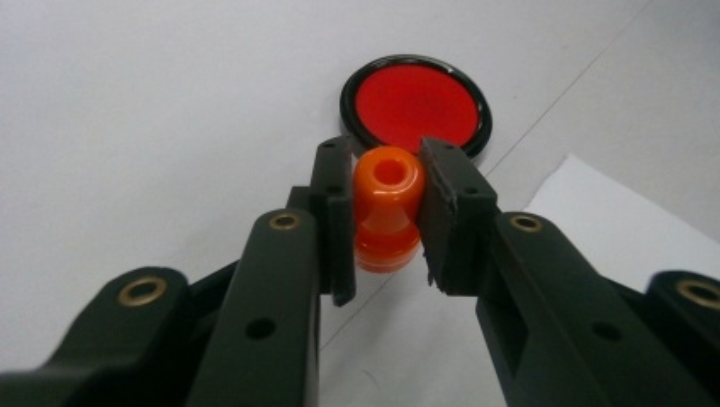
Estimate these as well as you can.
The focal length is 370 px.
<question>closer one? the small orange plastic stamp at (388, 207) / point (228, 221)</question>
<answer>the small orange plastic stamp at (388, 207)</answer>
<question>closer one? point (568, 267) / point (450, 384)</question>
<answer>point (568, 267)</answer>
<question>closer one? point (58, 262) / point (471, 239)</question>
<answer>point (471, 239)</answer>
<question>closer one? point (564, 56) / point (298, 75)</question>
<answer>point (298, 75)</answer>
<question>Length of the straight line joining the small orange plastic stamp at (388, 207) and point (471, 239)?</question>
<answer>2.4 cm</answer>
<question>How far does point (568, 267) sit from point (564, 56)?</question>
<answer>19.4 cm</answer>
